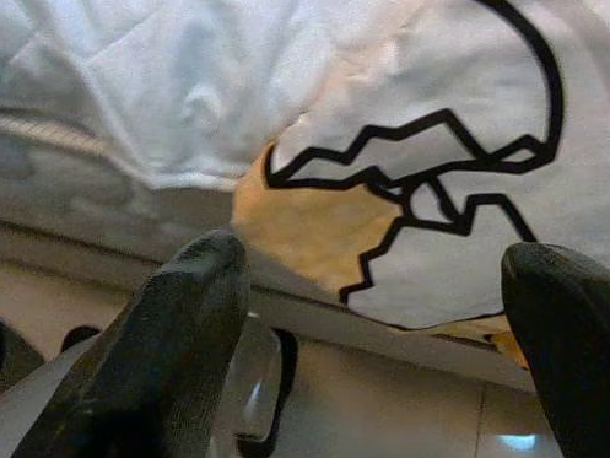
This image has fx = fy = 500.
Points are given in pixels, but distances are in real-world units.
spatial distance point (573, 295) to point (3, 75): 29.7cm
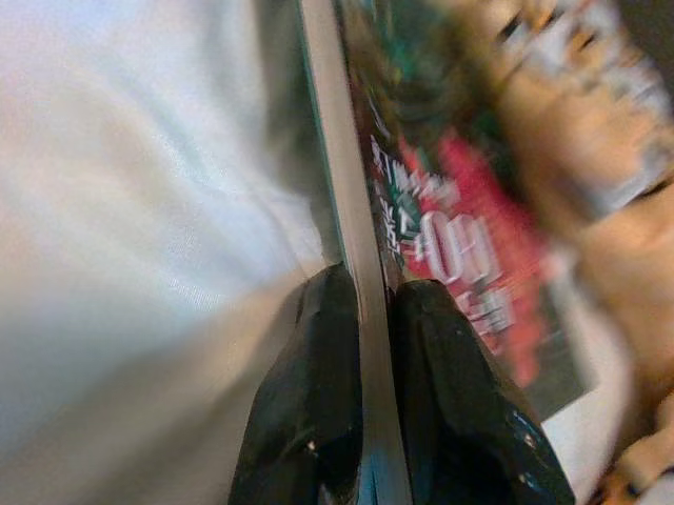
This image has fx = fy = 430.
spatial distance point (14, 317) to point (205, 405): 3.5cm
